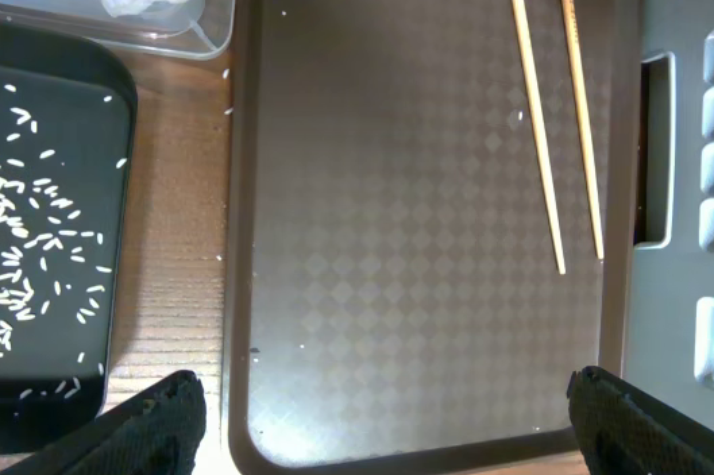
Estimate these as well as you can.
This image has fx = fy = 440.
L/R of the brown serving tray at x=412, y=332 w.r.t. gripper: right
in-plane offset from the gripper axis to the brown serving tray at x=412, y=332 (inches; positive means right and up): [0.8, -4.6]
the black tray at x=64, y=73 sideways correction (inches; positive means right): -6.4
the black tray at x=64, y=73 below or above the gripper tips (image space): above
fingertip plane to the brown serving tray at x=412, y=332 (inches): 6.6
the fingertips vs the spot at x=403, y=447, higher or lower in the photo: higher
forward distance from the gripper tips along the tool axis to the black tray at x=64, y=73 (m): 0.164
